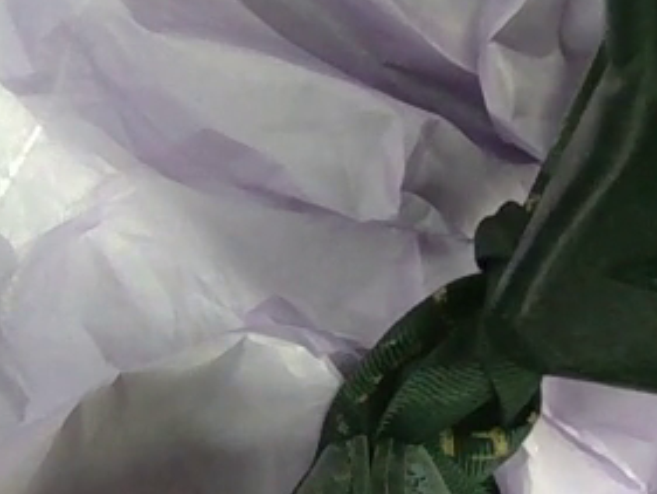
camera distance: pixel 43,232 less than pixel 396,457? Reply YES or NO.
NO.
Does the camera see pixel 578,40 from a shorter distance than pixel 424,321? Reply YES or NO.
NO.
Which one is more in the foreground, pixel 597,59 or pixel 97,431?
Pixel 97,431.
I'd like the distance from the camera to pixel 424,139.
170 mm.
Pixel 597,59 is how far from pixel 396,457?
72 mm.
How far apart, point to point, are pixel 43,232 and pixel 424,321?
75 mm.
